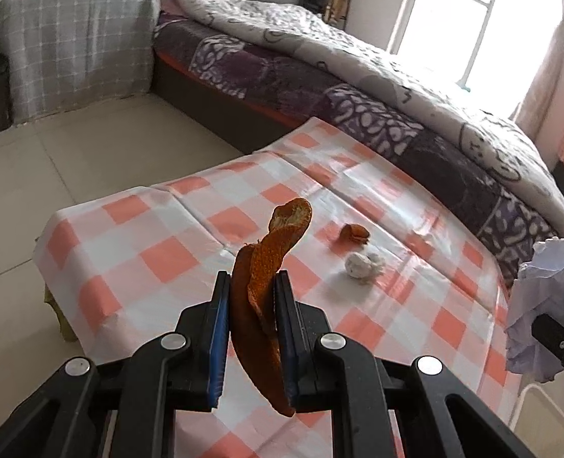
In this picture, how far from the camera is the point at (414,117) in millimeters? No need to be exact. -> Approximately 768 mm
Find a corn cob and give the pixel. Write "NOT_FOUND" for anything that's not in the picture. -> NOT_FOUND
i need the depth for the white paper ball @ (364,265)
Give it in millimeters. No need to be exact. Write "NOT_FOUND" for anything that's not in the picture. -> Approximately 420 mm
which of the point at (72,52) and the point at (113,213) does the camera see from farther away -> The point at (72,52)
